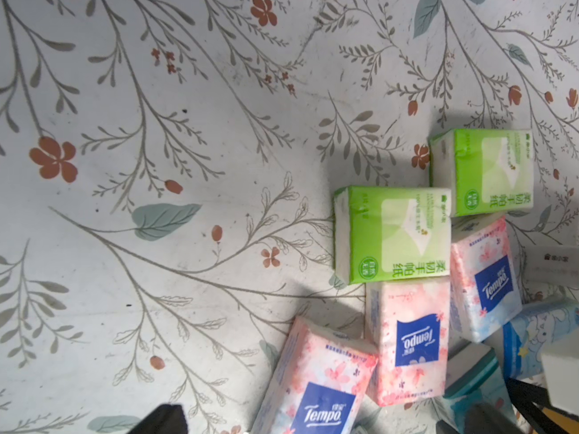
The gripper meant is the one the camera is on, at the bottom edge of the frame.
Prompt: Robot self-check: advance 300 millimetres in gripper direction; still short of the green packet located at column 482, row 161?
A. No
B. Yes
Response: A.

Prompt: In the wrist camera image, does the gripper need to move up or down to point straight at the green packet located at column 482, row 161?
A. down
B. up
Response: B.

Prompt: On which side, left or right, of the fingers is the green packet located at column 482, row 161?
A. right
B. left
Response: A.

